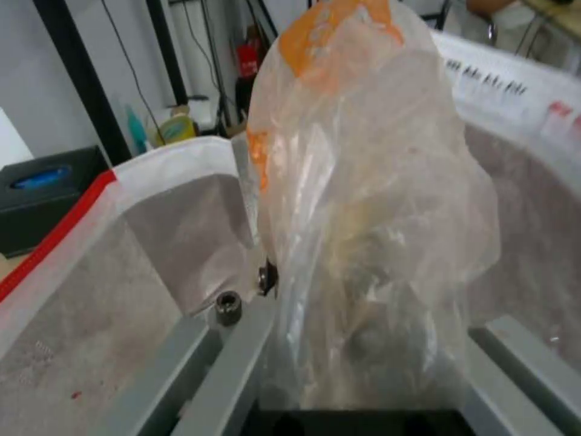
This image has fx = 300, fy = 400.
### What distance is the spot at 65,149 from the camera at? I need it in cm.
75.4 centimeters.

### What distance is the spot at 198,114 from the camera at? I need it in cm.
122.1 centimeters.

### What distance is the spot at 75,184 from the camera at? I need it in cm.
58.9 centimeters.

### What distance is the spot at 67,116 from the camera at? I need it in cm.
76.1 centimeters.

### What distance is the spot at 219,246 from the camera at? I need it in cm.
30.8 centimeters.

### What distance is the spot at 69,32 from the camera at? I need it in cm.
65.6 centimeters.

